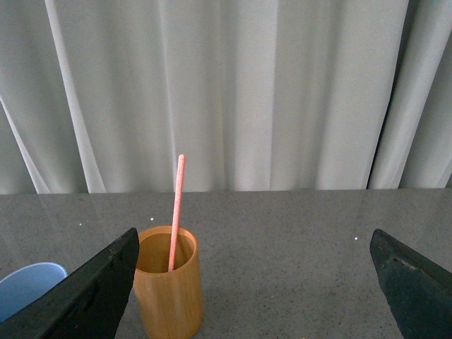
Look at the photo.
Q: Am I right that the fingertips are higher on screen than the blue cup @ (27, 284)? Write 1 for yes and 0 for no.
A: 1.
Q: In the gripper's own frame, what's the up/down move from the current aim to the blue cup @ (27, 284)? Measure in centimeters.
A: 20.6 cm down.
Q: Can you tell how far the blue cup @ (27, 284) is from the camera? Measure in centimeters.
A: Around 32.6 cm.
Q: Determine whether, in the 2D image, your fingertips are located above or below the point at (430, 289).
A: Above.
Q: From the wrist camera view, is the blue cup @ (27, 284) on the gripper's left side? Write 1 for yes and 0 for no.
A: 1
